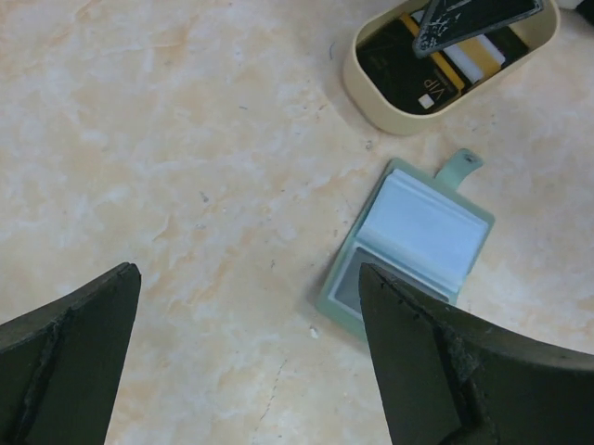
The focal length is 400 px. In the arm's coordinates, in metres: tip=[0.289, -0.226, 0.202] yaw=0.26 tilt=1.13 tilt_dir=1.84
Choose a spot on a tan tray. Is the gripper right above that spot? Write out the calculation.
Tan tray: at (537, 28)
Going straight down, the gripper lands at: (249, 305)
Offset right in the picture ≈ 0.259 m
Offset up in the picture ≈ 0.243 m
Picture right, in the arm's axes = (cos(yaw), sin(yaw)) = (cos(0.26), sin(0.26)) = (0.966, 0.257)
Picture up, in the arm's axes = (-sin(yaw), cos(yaw)) = (-0.257, 0.966)
Move = offset right × picture right + offset up × picture up = 0.259 × (0.966, 0.257) + 0.243 × (-0.257, 0.966) = (0.188, 0.301) m
Target = tip + move = (0.289, -0.226) + (0.188, 0.301) = (0.477, 0.075) m
Length of the move = √(0.188² + 0.301²) = 0.355 m
Lined up (within 0.02 m)? 0.355 ≥ 0.02, so no
